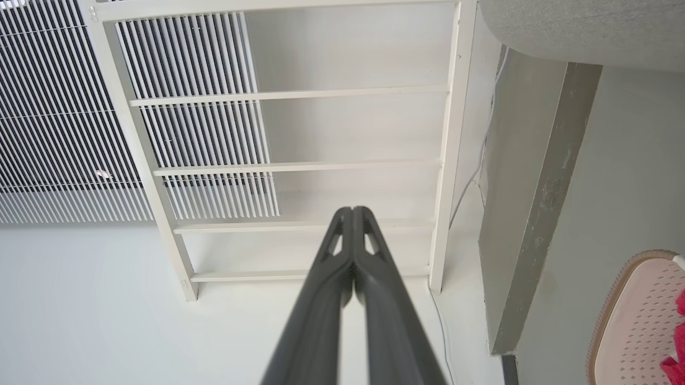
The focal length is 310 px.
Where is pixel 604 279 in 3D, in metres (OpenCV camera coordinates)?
(0.493, 0.165, 0.563)

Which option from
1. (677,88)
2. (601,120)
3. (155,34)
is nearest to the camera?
(677,88)

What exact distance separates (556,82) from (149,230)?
1234mm

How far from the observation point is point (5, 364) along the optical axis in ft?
2.98

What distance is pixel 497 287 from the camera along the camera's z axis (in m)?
0.92

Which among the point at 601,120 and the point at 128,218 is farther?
the point at 128,218

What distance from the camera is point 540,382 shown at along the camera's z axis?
31.96 inches

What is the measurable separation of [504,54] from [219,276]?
3.287 feet

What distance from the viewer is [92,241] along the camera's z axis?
101.9 cm

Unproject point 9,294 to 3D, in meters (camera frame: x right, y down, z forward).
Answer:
(-1.118, 0.342, 0.967)

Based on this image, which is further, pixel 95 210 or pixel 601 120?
pixel 95 210

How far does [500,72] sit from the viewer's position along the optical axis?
73.7 cm

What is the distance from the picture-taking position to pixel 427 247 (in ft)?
3.47

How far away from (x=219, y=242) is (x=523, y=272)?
923mm

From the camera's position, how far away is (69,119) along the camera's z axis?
860 millimetres

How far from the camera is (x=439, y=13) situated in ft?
2.46

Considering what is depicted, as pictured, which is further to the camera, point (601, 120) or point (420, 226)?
point (420, 226)

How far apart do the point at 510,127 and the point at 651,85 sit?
0.936ft

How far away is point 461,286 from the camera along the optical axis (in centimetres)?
107.4

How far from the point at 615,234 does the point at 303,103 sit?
757 millimetres

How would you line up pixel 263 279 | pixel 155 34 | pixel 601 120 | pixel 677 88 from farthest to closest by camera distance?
pixel 263 279
pixel 155 34
pixel 601 120
pixel 677 88

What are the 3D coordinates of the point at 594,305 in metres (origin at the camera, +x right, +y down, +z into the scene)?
(0.497, 0.225, 0.591)

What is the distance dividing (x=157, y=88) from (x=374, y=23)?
1.871 feet
